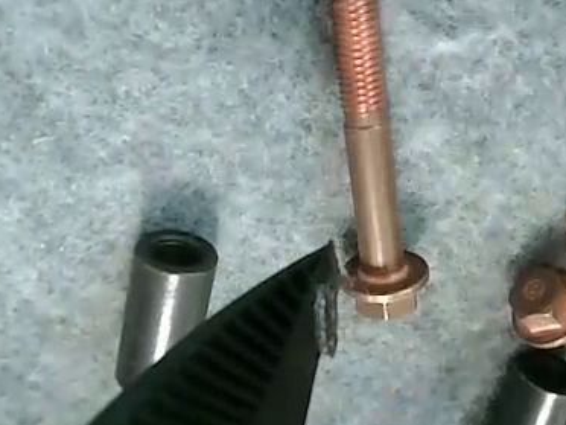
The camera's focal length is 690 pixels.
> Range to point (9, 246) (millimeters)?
157 millimetres.
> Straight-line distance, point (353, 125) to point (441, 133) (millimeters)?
24 millimetres.
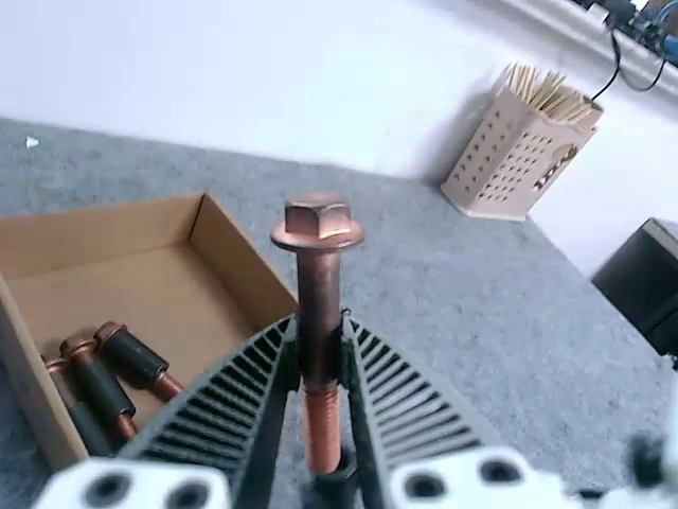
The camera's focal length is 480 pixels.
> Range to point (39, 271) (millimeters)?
304 millimetres.
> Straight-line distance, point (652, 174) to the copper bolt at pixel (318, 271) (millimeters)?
950 millimetres.
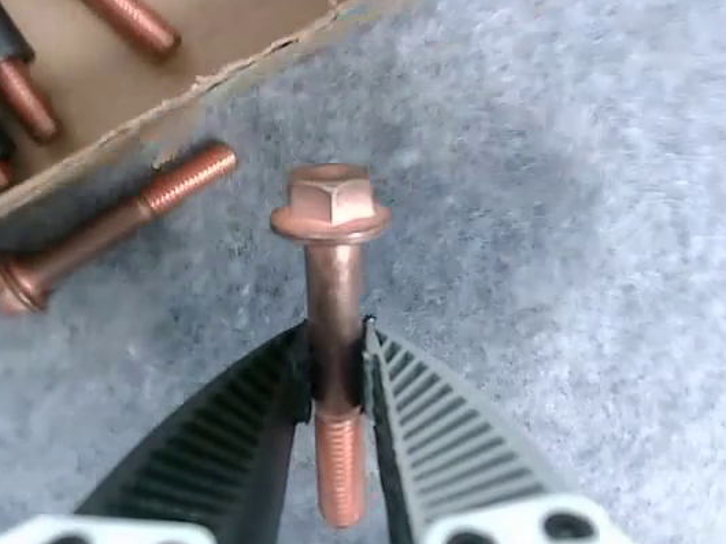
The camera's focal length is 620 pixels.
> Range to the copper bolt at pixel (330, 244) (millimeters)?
113 millimetres.
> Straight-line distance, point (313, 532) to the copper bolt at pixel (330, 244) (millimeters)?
127 millimetres.
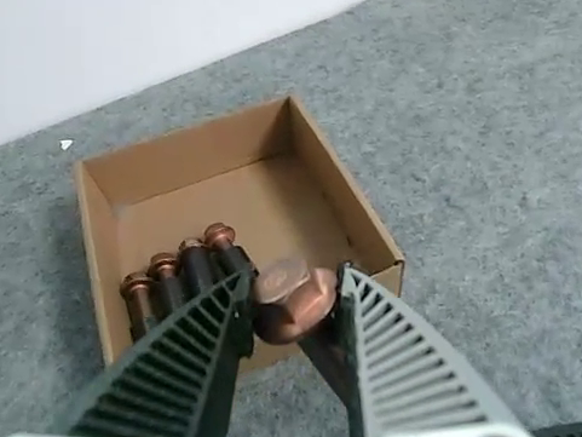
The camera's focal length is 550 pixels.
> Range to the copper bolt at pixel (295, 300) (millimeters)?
123 millimetres.
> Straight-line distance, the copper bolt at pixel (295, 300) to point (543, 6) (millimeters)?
492 millimetres.
